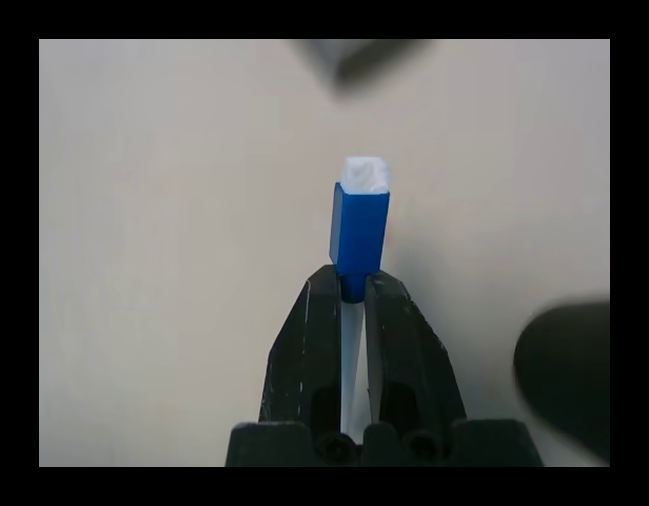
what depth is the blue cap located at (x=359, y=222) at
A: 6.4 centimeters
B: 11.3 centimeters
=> B
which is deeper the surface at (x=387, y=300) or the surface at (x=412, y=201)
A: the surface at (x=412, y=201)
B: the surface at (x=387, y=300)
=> A
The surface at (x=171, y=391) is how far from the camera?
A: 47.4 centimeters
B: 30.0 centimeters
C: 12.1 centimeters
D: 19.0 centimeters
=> D
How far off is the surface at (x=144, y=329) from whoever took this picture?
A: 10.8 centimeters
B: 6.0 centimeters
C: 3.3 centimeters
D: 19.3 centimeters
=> D
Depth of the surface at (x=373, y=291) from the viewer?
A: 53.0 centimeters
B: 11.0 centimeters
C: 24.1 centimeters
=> B
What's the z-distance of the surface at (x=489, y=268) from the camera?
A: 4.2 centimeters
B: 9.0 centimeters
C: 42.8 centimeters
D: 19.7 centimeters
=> D
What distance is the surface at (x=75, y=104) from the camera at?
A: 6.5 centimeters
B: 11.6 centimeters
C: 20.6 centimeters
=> C
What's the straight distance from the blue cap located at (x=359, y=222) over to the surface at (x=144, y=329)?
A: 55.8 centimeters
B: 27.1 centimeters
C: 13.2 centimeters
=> C
